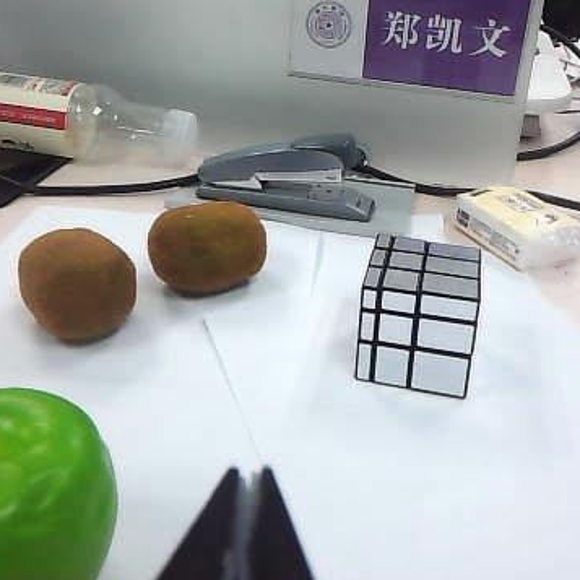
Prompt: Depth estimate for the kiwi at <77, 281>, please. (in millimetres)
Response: Around 383mm.

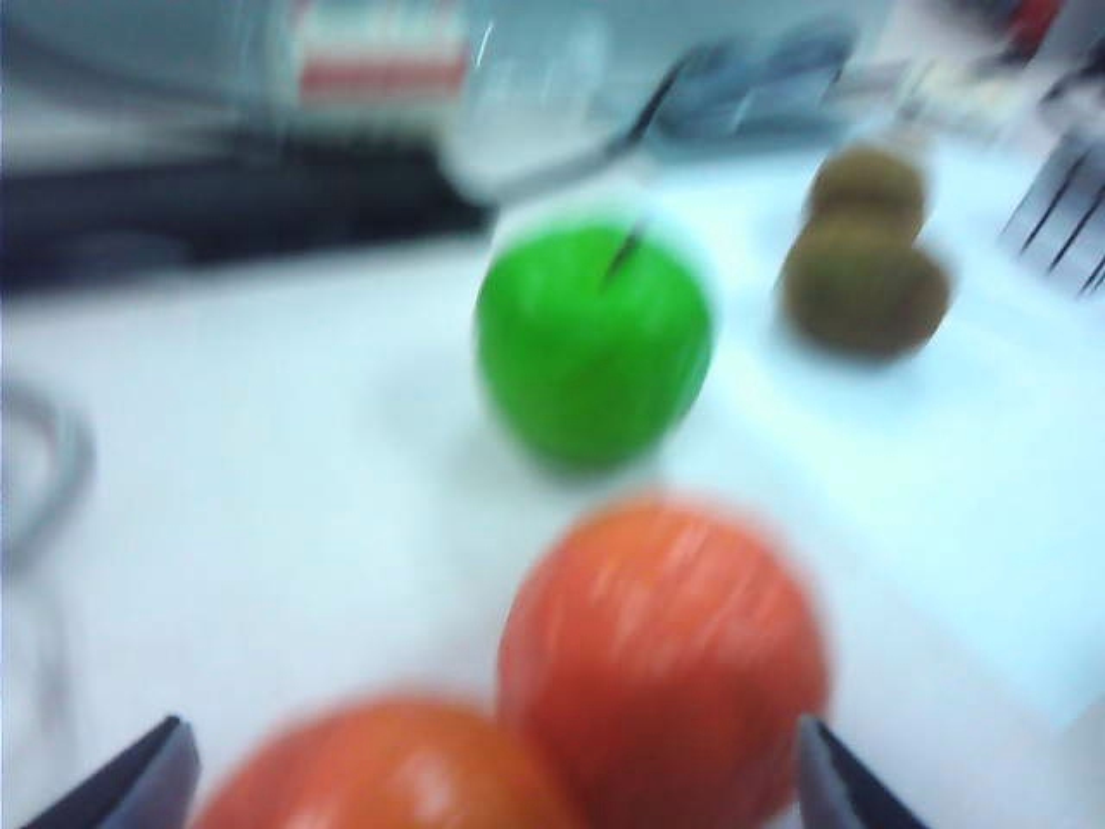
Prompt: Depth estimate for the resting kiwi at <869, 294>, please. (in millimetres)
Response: Around 315mm.

